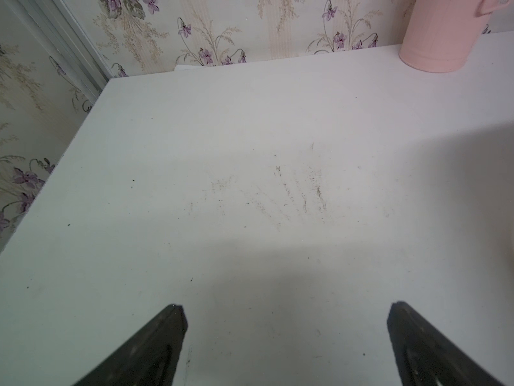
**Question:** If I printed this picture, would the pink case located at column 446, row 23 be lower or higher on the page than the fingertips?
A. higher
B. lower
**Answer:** A

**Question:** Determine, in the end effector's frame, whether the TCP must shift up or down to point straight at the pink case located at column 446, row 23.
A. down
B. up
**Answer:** B

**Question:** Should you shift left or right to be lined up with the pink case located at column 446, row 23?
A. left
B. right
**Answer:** B

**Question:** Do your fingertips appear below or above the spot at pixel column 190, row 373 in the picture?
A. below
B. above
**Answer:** B

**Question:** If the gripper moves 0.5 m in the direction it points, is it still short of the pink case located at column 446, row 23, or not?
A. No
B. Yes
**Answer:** A

